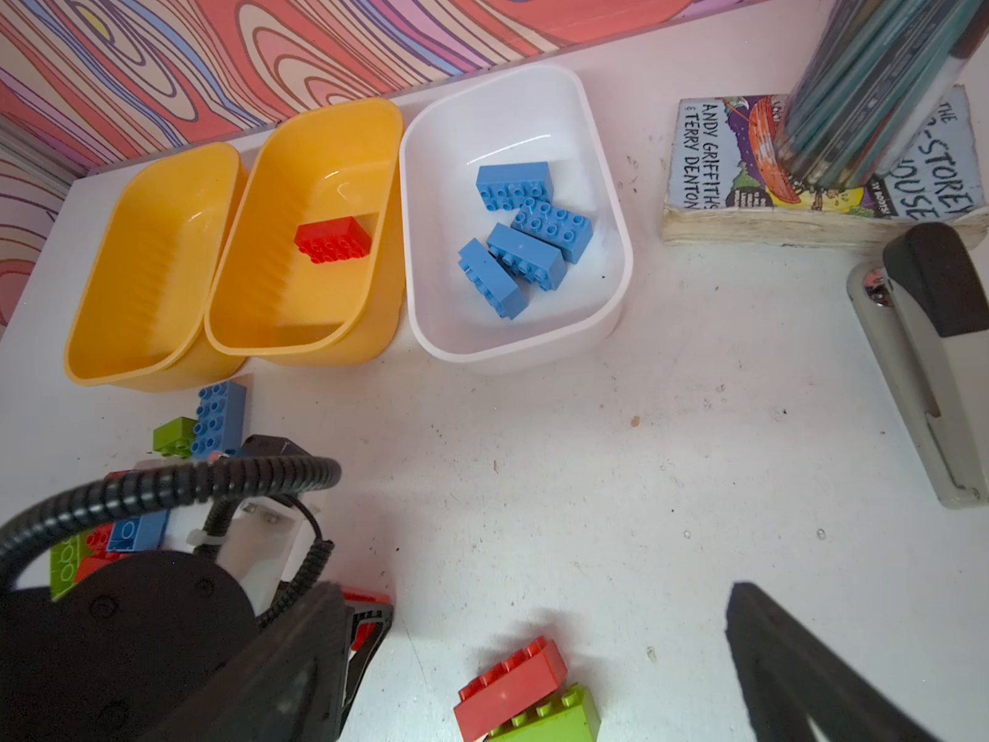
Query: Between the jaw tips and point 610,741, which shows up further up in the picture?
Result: The jaw tips
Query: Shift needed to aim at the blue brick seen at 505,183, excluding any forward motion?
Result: Left 1.6 cm / up 6.0 cm
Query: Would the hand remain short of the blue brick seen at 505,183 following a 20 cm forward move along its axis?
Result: Yep
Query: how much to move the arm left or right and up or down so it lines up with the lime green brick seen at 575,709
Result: Right 2.8 cm / down 17.3 cm
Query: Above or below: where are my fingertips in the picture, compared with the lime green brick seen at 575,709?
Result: Above
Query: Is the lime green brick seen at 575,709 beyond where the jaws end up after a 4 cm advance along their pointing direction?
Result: Yep
